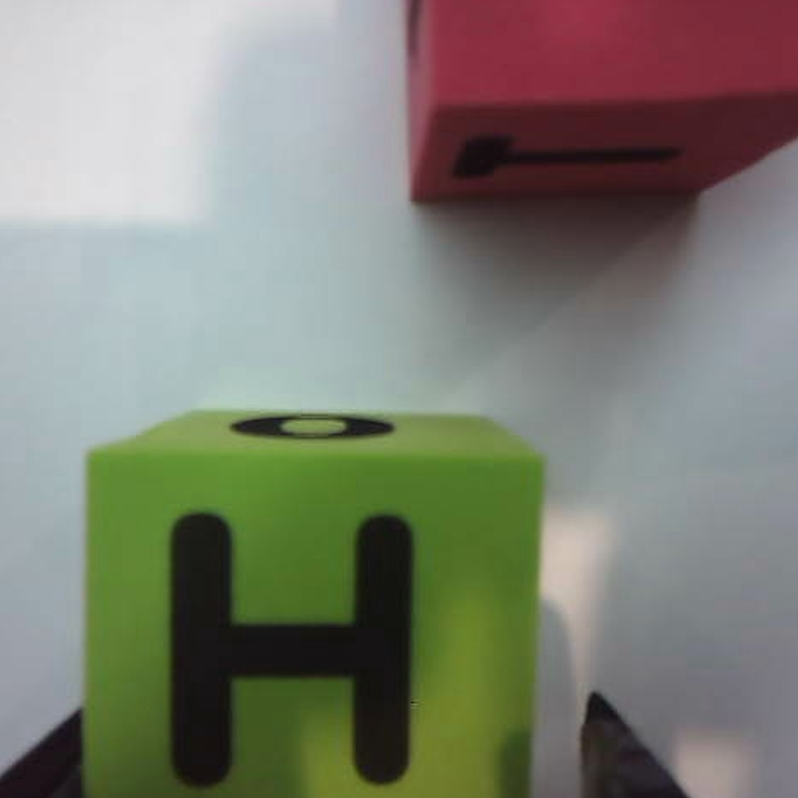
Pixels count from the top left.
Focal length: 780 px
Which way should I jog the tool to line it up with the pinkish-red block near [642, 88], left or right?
Right, as far as I can tell.
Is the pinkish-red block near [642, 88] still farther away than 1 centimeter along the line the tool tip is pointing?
yep
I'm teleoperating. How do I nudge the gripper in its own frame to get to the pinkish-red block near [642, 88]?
You'd move 1.2 inches to the right, 2.7 inches up and 0.9 inches forward.
